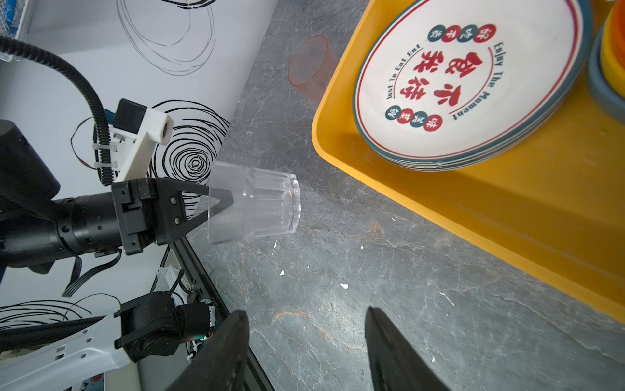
the spot at pixel (103, 14) depth estimate (centimeters) = 42.8
estimated depth of the spot at pixel (442, 284) (centimeters) = 22.7
deeper object, the spot at pixel (486, 278) vs the spot at pixel (303, 366) = spot at pixel (303, 366)
depth to the spot at pixel (479, 182) (centimeters) = 22.1
